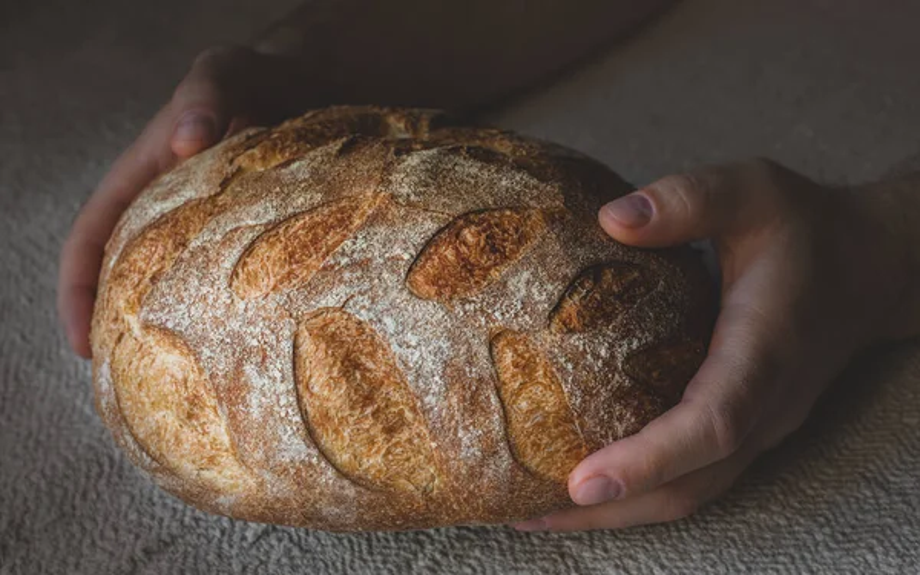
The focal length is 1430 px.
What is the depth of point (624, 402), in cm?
56.2
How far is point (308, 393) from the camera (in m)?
0.56
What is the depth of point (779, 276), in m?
0.62
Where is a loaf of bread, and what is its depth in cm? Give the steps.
Location: (382, 324)
Edge pixels: (92, 333), (709, 315)
Apparent size = sqrt((709 - 92)^2 + (333 - 315)^2) = 617 px
Physical size ≈ 24.5 cm
Depth = focal length * physical size / apparent size = 1430 * 24.5 / 617 = 56.8 cm
